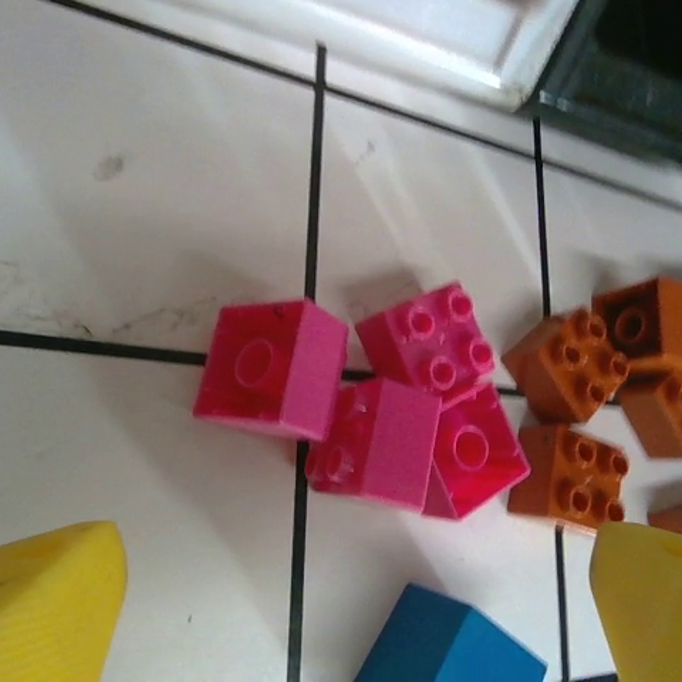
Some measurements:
With 4.3 inches more along my pointing direction, would I still be short of the magenta brick near (276, 355)?
No.
Is the magenta brick near (276, 355) rightward of where the gripper currently is?
No.
If I want the jaws centered on the blue brick near (434, 638) vertically in the wrist view, how far up or down do I go? Report lengths in inches.
2.5 inches down relative to the gripper axis.
Does reaching the orange brick near (573, 483) mean moving the hand left or right?
right
Am I to the right of the pink brick near (425, 341), meaning I should slide left?
No.
tcp to the orange brick near (573, 483) along the approach axis, how far
Report lengths in inches.
3.0 inches more.
what depth is the blue brick near (434, 638) at
Report lengths in inches.
It's roughly 5.9 inches from the lens.
